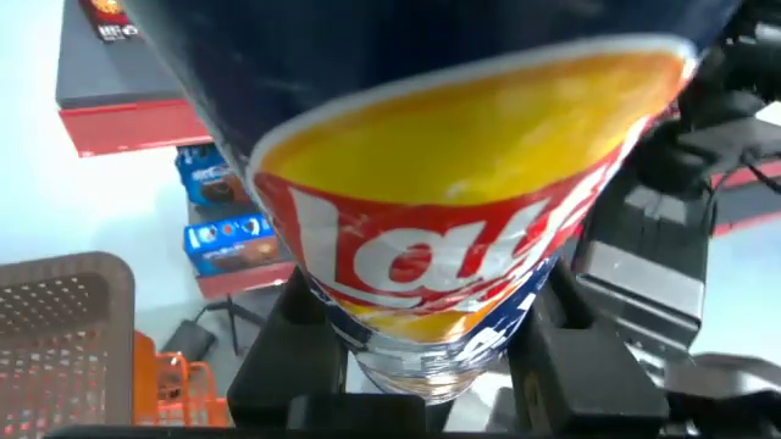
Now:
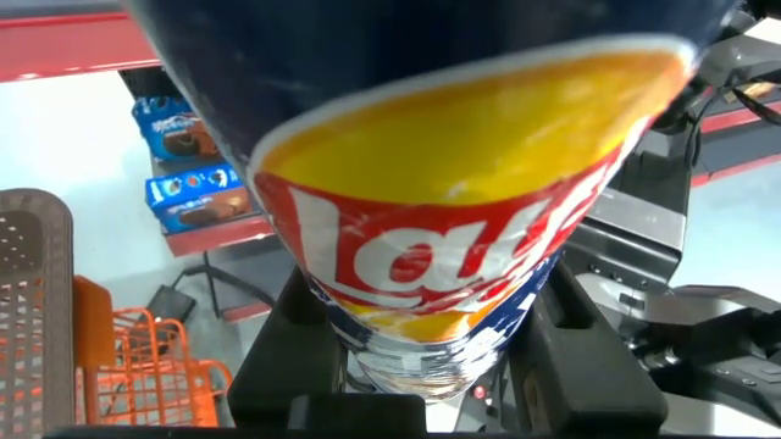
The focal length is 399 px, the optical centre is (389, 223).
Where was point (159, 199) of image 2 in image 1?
[195, 245]
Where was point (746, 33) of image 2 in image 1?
[756, 116]
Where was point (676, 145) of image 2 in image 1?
[693, 212]
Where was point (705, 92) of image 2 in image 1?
[720, 164]
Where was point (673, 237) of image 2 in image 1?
[691, 304]
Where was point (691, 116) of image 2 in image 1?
[707, 185]
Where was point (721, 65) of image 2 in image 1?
[733, 141]
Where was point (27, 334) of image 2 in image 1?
[83, 377]
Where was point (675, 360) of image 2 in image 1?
[696, 433]
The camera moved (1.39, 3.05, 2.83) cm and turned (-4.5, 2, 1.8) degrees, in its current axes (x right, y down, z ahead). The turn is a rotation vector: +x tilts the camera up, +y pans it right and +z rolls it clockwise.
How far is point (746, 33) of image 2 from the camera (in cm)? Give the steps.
Match in image 1: (756, 116)
Lens distortion: small
Without the rotation = (756, 116) rotated by (4.5, -2, -1.8) degrees = (736, 74)
Parallax in y = 74 - 33 = 41 px
Pixels from centre = 74 - 223 = -149 px
Depth = (focal length · move down - pixels from centre · move ahead) / parallax = (399 · 3.05 - (-149) · 2.83) / 41 = (1216.95 - (-421.67)) / 41 = 1638.62 / 41 = 40.0 cm
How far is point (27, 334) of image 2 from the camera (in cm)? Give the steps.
Match in image 1: (83, 377)
Lens distortion: small
Without the rotation = (83, 377) rotated by (4.5, -2, -1.8) degrees = (74, 355)
Parallax in x = 74 - 27 = 47 px
Pixels from centre = 74 - 389 = -315 px
Depth = (focal length · move right - pixels from centre · move ahead) / parallax = (399 · 1.39 - (-315) · 2.83) / 47 = (554.61 - (-891.45)) / 47 = 1446.06 / 47 = 30.8 cm
